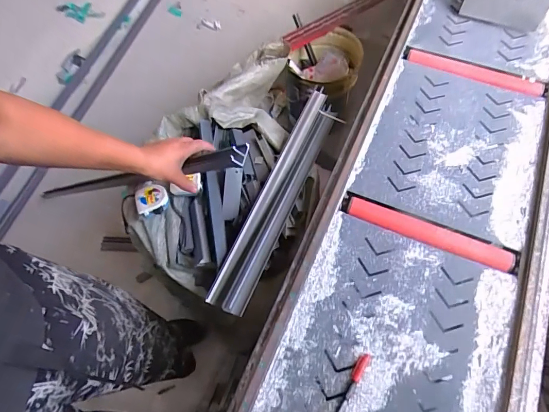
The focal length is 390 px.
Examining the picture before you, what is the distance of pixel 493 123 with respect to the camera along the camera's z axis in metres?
0.85

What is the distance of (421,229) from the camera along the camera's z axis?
0.74m

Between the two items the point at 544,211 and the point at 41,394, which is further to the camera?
the point at 544,211

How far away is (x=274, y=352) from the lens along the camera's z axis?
2.059ft

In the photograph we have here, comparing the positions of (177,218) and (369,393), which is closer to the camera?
(369,393)

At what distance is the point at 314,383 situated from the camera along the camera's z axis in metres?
0.62

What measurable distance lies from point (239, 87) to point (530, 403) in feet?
3.23

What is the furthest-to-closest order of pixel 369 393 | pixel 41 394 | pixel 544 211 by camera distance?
pixel 544 211 → pixel 369 393 → pixel 41 394

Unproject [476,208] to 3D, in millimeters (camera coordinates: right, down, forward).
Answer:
(386, 4, 752)

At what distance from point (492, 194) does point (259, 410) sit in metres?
0.58

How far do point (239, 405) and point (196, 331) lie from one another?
2.494 feet

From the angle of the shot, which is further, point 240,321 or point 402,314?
point 240,321

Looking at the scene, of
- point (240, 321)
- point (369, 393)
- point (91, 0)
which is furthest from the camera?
point (91, 0)

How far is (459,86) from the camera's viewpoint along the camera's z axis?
2.951 ft

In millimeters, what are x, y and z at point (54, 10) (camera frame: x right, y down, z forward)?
(-1199, -1069, 2149)

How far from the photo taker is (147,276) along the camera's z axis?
1.43 m

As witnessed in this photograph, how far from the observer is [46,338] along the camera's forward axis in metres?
0.45

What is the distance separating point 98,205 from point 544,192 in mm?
1403

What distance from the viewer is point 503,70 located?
0.93 m

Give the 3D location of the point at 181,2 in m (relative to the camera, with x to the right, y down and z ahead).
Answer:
(-0.510, -1.112, 2.150)

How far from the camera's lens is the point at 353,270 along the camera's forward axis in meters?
0.70

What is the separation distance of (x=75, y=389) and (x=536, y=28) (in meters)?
1.20

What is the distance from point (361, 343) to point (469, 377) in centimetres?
17.2
